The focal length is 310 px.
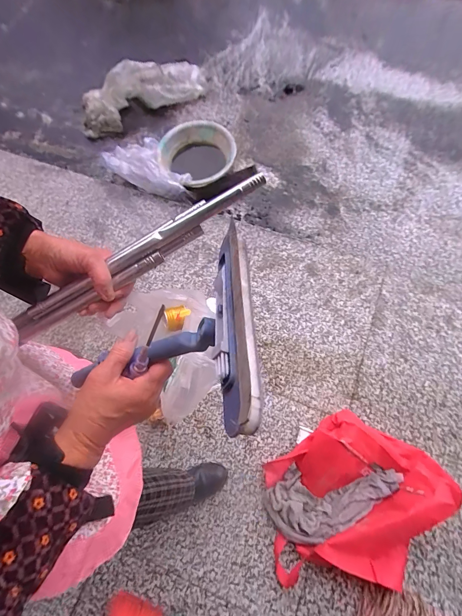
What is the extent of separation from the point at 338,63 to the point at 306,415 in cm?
166.2

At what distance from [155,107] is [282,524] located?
172.6cm

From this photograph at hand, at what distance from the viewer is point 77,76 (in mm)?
1493

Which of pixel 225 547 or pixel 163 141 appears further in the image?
pixel 163 141

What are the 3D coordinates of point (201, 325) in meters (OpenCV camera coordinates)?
(-0.031, 0.019, 0.328)

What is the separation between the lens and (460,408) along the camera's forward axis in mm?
1031

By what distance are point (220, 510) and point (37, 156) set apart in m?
1.652

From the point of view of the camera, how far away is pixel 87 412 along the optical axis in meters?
0.322

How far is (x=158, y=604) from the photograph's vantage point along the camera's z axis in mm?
907

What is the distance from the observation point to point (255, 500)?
3.188 feet

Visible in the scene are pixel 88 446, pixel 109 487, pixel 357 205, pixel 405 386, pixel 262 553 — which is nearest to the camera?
pixel 88 446

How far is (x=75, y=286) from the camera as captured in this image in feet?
1.270

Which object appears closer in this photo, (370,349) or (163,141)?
(370,349)

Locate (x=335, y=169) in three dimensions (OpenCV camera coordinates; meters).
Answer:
(0.460, -0.609, 1.365)

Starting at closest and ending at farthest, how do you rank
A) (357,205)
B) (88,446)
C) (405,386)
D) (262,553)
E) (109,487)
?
1. (88,446)
2. (109,487)
3. (262,553)
4. (405,386)
5. (357,205)

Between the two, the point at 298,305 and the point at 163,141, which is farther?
the point at 163,141

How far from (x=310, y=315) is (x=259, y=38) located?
51.75 inches

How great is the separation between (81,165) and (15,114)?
46.4 cm

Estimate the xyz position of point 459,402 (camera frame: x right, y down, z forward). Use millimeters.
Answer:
(762, 315, 1036)

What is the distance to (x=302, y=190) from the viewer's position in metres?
1.347

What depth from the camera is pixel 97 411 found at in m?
0.323

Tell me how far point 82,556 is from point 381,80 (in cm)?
207.7

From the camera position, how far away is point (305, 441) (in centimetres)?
95.2
